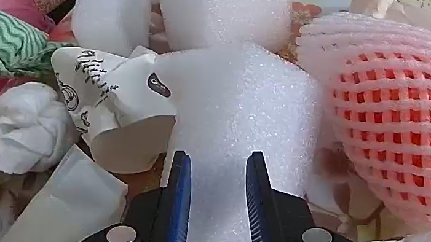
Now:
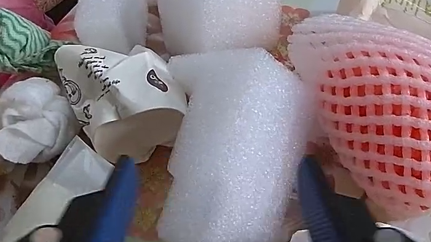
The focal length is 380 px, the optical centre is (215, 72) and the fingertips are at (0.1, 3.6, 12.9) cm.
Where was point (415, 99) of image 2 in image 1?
out of view
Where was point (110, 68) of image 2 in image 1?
[108, 72]
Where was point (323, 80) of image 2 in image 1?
[335, 85]
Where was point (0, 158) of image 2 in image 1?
out of view
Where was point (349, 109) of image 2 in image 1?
[364, 116]
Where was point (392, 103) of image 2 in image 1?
[410, 108]
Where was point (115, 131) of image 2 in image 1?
[114, 139]
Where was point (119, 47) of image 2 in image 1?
[119, 49]
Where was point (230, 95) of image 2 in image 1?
[231, 100]
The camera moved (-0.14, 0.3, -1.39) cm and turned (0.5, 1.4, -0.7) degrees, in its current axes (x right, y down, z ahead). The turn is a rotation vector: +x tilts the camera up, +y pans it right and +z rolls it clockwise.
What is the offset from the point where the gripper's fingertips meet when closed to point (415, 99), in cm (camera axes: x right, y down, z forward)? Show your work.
In image 1: out of view, so can't triangulate
Depth by eye ≈ 14.7 cm
Right of the camera ≈ 8.6 cm
Down from the camera ≈ 1.1 cm
Offset = (right, down, depth) - fingertips = (8.6, 1.1, 14.7) - (0.1, 3.6, 12.9) = (8.5, -2.5, 1.8) cm
Between the fingers? no
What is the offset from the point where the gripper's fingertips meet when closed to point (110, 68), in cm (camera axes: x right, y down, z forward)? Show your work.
In image 1: (108, 72)
Lens distortion: small
Without the rotation = (108, 72) rotated by (-0.5, -1.4, 0.7) degrees = (98, 74)
Disparity in x = 98 - 110 = -12 px
Pixels from centre = 98 - 215 = -117 px
Depth = (focal length · move right - pixels from centre · move ahead) / disparity = (380 · (-0.14) - (-117) · (-1.39)) / (-12) = (-53.2 - 162.63) / (-12) = -215.83 / (-12) = 18.0 cm
Right of the camera = (x - centre x) · depth / focal length = (110 - 215) · 18.0 / 380 = -5.0 cm
Down from the camera = (y - centre y) · depth / focal length = (68 - 72) · 18.0 / 380 = -0.2 cm
Offset = (right, down, depth) - fingertips = (-5.0, -0.2, 18.0) - (0.1, 3.6, 12.9) = (-5.1, -3.8, 5.1) cm
Between the fingers? no
